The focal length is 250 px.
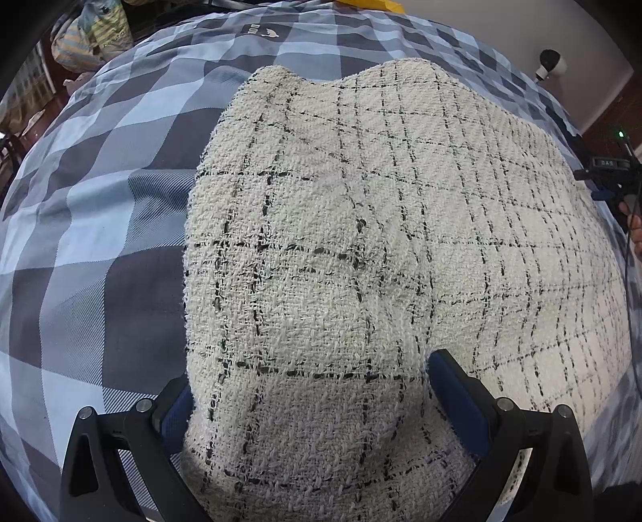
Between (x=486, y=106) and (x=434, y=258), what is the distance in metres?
0.158

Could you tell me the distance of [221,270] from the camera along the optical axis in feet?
0.225

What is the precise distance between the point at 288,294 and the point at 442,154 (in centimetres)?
13.6

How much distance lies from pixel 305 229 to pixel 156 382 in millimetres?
95

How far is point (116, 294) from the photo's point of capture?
96 millimetres

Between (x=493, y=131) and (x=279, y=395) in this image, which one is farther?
(x=493, y=131)

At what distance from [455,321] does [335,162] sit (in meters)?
0.099

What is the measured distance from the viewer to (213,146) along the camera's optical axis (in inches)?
3.26

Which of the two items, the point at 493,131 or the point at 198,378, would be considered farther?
the point at 493,131

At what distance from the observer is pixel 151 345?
0.091 metres

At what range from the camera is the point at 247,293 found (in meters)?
0.069

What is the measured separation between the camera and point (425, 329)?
105mm

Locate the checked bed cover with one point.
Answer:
(100,241)

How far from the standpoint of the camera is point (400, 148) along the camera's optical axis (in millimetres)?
134

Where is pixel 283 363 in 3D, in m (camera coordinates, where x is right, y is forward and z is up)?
(-0.012, 0.066, -0.024)

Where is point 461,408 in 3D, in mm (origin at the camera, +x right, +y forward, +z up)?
(49, 70, -47)

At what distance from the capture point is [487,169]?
0.133 meters

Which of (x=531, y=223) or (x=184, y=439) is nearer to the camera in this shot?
(x=184, y=439)
